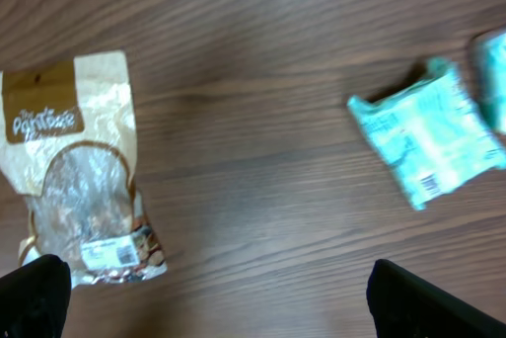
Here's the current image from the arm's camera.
If the end effector travels 30 centimeters straight along where it's pointed, does it stop short of the packet located at (x=53, y=112)? No.
What is the snack bag located at (x=503, y=44)'s position relative to the fingertips, in the tool frame, in cm? A rough figure will do. Use a full sentence. The end effector reaches the snack bag located at (x=503, y=44) with its fingertips after moving 20 centimeters to the right, 5 centimeters up and 17 centimeters forward.
Is the barcode located at (x=428, y=181) to your left, gripper-wise? No.
How far forward, along the gripper's axis, is the barcode located at (x=428, y=181) from the tips of the jaws, in cm? A rough figure will do. Use a full sentence. Along the tool axis, the barcode located at (x=428, y=181) sits beyond the tool tip by 16 centimeters.
Please say whether the packet located at (x=53, y=112) lies to the right of the robot's hand. No.
